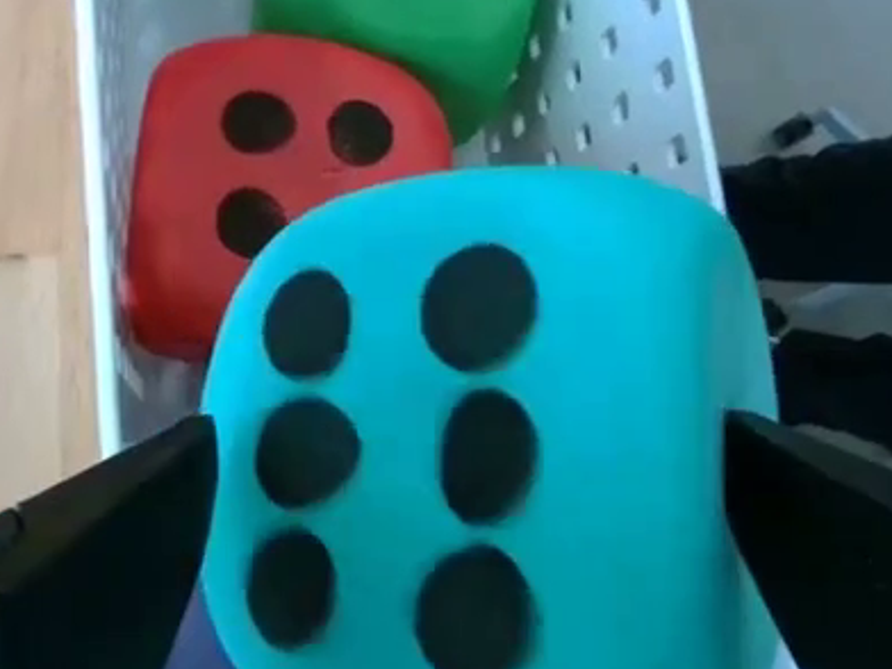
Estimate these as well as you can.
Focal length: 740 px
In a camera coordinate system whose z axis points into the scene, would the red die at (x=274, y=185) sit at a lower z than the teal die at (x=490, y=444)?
no
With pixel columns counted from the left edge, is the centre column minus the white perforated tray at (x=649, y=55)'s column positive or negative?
negative
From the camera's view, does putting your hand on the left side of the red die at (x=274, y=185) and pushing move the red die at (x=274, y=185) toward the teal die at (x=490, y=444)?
yes
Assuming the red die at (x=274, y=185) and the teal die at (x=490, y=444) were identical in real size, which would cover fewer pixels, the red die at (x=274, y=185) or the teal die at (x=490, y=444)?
the red die
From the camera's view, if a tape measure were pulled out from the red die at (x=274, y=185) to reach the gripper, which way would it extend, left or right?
right
